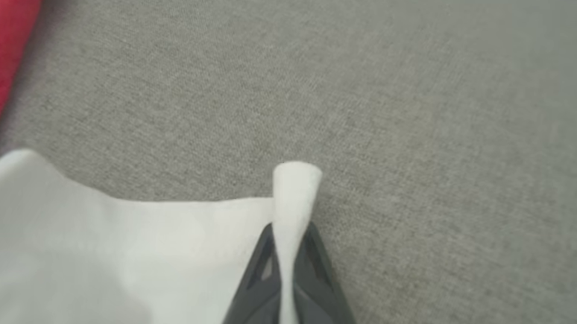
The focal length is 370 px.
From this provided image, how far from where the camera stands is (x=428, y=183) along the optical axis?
0.433 feet

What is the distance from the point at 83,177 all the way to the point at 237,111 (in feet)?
0.20

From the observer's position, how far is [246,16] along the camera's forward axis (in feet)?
0.61

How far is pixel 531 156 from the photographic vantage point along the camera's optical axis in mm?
141

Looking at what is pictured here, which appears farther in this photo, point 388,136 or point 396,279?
point 388,136

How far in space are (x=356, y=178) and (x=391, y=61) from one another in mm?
67

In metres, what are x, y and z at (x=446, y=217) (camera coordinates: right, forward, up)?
(0.052, 0.124, -0.019)

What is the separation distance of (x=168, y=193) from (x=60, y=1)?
14.5cm

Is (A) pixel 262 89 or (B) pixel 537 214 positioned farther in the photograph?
(A) pixel 262 89

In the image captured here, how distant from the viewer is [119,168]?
0.13m

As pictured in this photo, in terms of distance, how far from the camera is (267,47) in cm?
17.3

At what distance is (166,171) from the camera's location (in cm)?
13.2

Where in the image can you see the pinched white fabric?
[295,199]

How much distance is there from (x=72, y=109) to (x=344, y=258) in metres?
0.12

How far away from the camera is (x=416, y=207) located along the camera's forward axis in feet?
0.41

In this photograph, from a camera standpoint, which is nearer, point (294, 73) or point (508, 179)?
point (508, 179)

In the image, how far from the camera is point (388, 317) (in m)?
0.11

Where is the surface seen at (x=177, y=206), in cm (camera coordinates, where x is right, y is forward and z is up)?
(-3.7, 12.2, -1.5)
